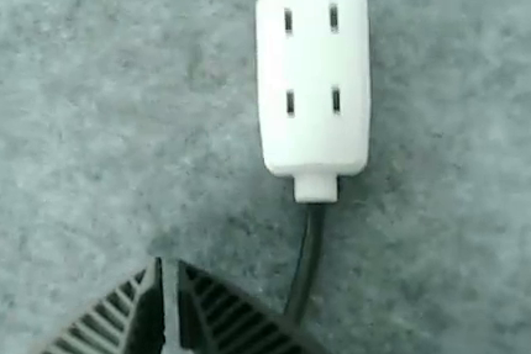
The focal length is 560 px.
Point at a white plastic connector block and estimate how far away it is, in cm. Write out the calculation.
Position in the image: (311, 28)
Edge pixels: (259, 95), (370, 92)
Size in the image = √((370 - 259)² + (95 - 92)²) = 111 px
Actual size ≈ 2.9 cm
Depth = focal length × actual size / size in the image = 560 × 2.9 / 111 = 14.6 cm
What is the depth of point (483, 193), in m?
0.157
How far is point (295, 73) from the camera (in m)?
0.148
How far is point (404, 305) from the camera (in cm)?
15.3
